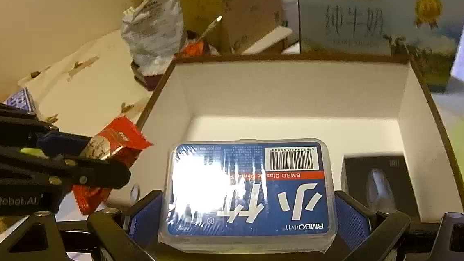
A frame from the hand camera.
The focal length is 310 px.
Taking min over x of the image's centre point and the box located at (x=375, y=7), which would be picked, the centre or the object?
the centre

Is the box located at (x=375, y=7) lost if only the left half of the frame is kept?
yes

